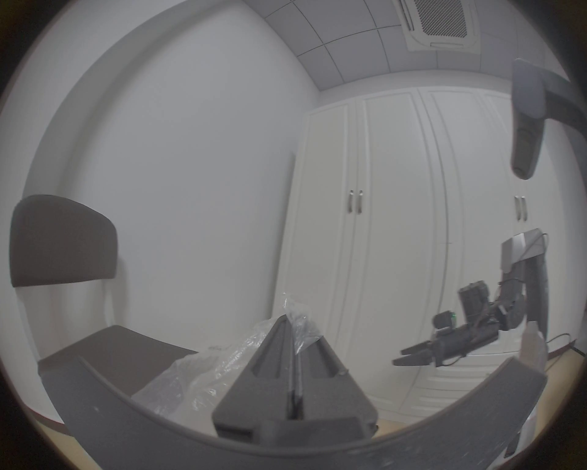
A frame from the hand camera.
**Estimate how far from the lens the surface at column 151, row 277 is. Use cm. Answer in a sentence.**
The distance between the lens and the surface at column 151, row 277 is 51.5 centimeters.

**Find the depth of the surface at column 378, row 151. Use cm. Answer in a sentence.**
The surface at column 378, row 151 is at a depth of 66.5 centimeters.

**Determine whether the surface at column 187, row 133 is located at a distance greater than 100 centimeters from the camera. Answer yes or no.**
No

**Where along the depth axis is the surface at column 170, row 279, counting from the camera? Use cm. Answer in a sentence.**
The depth of the surface at column 170, row 279 is 58.5 centimeters.

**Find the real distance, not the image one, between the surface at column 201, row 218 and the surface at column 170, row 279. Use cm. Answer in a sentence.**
The 3D distance between the surface at column 201, row 218 and the surface at column 170, row 279 comes to 31.7 centimeters.

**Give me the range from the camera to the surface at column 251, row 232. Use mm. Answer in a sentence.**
Along the camera's viewing axis, the surface at column 251, row 232 is 976 millimeters out.

